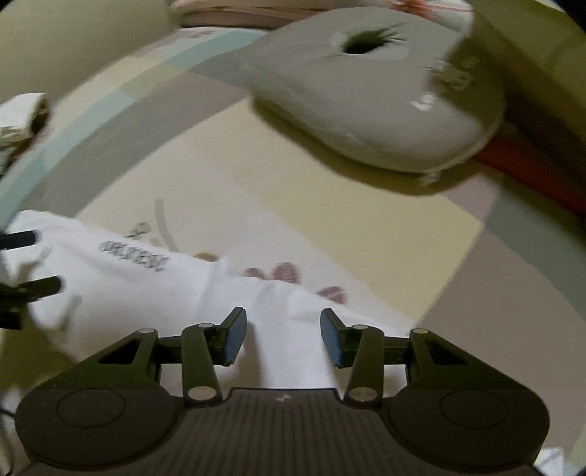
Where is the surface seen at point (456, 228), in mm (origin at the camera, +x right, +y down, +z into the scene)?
(160, -21, 214)

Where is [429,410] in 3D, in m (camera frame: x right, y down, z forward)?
(0.032, 0.035, 0.046)

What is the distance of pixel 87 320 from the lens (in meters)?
0.215

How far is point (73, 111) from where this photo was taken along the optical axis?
0.519 meters

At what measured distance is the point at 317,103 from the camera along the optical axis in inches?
9.45

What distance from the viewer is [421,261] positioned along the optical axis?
8.08 inches

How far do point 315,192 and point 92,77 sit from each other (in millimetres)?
1049

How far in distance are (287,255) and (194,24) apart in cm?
106.8

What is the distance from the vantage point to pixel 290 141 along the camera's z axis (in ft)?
0.967

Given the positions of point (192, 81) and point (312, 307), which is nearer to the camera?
point (312, 307)

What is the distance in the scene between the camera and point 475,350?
0.161m

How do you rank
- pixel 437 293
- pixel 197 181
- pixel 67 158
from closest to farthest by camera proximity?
pixel 437 293 < pixel 197 181 < pixel 67 158

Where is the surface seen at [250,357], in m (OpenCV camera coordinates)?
(-0.023, 0.076, 0.185)

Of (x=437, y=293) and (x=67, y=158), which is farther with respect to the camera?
(x=67, y=158)

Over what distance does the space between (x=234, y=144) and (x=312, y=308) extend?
21.4cm

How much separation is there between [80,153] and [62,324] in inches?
12.98

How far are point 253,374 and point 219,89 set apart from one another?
0.418 m

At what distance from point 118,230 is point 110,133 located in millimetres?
254

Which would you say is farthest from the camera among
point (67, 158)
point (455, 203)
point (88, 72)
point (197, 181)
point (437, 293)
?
point (88, 72)

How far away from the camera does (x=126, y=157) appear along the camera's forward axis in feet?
1.082

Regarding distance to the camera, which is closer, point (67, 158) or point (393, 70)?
point (393, 70)

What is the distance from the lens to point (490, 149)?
244mm

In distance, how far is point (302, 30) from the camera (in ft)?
0.935
